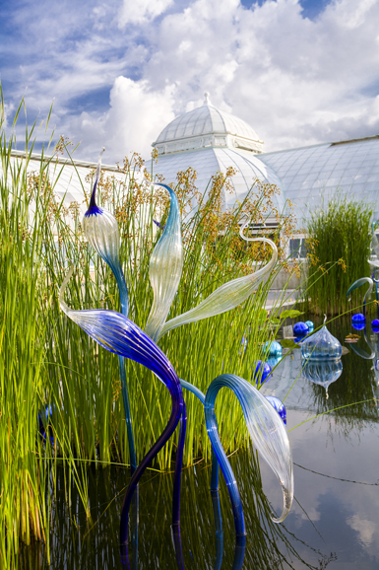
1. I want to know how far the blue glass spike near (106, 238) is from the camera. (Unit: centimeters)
About 290.3 cm from the camera.
